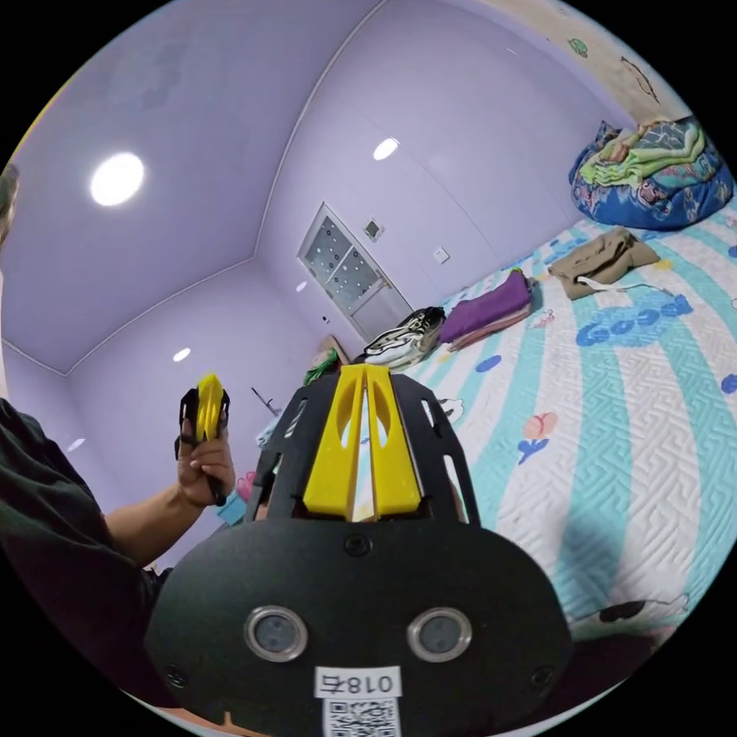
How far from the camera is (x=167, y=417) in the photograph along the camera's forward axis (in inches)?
83.93

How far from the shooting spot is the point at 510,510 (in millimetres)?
192

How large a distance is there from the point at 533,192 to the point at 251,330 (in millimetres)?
3348

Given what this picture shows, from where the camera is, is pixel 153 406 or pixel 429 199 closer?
pixel 429 199

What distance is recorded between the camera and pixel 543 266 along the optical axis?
2.619ft

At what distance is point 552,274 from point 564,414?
0.680m

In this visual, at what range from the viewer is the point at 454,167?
113.0 centimetres

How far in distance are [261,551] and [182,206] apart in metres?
2.914

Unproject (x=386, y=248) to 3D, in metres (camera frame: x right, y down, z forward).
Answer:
(0.166, -1.039, 1.857)

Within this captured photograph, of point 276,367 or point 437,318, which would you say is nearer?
point 437,318

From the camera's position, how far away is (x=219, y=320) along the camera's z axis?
2.742 metres

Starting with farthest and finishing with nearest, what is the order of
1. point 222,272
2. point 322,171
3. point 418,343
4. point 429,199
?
1. point 222,272
2. point 322,171
3. point 429,199
4. point 418,343

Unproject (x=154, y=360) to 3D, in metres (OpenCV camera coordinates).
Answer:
(-2.682, -0.100, 2.161)

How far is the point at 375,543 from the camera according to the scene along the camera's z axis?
1.78 inches

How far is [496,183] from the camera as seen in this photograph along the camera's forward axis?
1048 millimetres

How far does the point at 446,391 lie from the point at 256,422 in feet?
9.130

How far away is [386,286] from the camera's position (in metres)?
2.126

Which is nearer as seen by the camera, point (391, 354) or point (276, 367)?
point (391, 354)

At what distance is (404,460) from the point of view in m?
0.072

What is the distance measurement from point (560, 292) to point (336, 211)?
6.823 feet

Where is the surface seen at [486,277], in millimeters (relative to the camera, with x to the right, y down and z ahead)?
(826, -629, 1437)

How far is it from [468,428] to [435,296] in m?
1.694

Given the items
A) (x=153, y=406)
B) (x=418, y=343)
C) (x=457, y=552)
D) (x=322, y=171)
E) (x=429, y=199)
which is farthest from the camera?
(x=153, y=406)
